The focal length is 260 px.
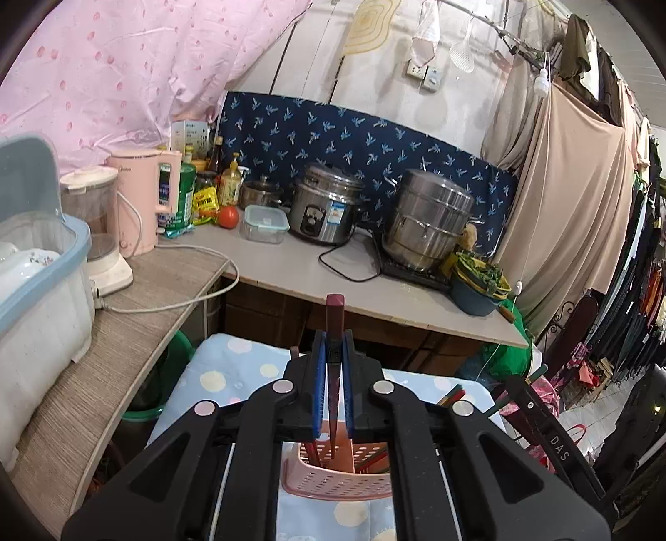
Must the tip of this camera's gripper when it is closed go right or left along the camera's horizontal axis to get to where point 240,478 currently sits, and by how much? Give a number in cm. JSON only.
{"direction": "left", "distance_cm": 2.0}

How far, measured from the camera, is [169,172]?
20.51 inches

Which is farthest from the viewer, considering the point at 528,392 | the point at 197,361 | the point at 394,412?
the point at 197,361

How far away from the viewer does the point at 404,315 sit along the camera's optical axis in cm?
68.1

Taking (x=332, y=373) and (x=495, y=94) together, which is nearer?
(x=332, y=373)

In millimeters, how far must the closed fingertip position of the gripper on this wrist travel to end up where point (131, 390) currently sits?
326

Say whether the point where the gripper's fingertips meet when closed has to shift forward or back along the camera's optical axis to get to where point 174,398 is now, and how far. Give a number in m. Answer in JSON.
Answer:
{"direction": "forward", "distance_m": 0.190}

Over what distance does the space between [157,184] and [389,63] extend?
1113mm

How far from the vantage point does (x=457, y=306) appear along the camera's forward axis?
83.1 cm

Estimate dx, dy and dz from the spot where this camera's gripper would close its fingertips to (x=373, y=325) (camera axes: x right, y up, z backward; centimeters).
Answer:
(12.6, -14.0, -66.2)

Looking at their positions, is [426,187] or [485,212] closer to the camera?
[426,187]

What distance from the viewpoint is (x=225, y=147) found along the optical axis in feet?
3.350

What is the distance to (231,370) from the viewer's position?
413 mm

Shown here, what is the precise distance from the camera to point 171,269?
498mm

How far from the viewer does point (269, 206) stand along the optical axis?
3.236 feet

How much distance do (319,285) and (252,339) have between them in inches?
14.55

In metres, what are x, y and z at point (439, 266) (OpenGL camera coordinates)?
(0.397, 0.015, -0.903)

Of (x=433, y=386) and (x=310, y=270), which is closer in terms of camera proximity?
(x=433, y=386)

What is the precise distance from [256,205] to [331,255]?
37.6 centimetres

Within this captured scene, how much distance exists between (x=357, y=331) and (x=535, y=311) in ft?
3.724

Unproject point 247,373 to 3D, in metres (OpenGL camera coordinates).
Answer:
(-0.157, -0.187, -0.419)

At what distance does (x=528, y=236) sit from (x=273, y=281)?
1.117 metres

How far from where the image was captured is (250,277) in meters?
0.620

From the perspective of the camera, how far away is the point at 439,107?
0.988 meters

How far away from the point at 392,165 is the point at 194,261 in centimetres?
87.7

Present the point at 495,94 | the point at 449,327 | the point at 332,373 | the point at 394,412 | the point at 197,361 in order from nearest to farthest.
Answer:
the point at 394,412 → the point at 332,373 → the point at 197,361 → the point at 449,327 → the point at 495,94

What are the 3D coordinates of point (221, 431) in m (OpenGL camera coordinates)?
(-0.034, -0.049, -0.061)
